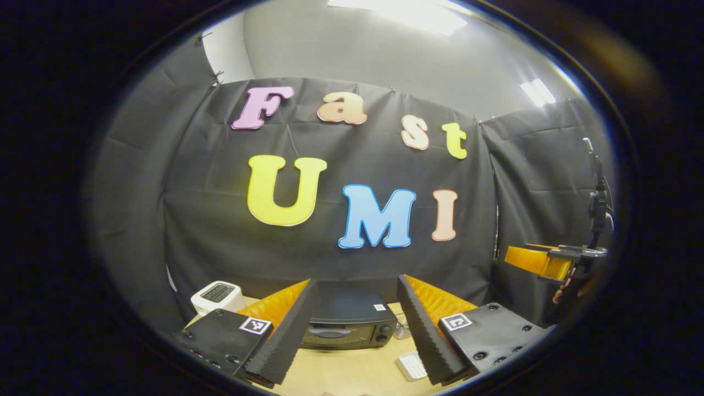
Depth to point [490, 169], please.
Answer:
Maybe 32.3 in.
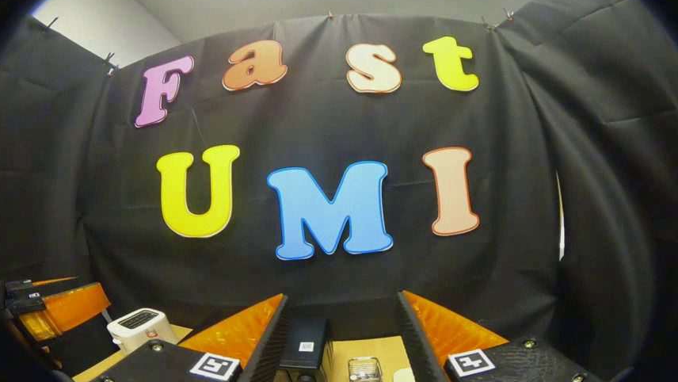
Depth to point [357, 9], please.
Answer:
Maybe 36.6 in.
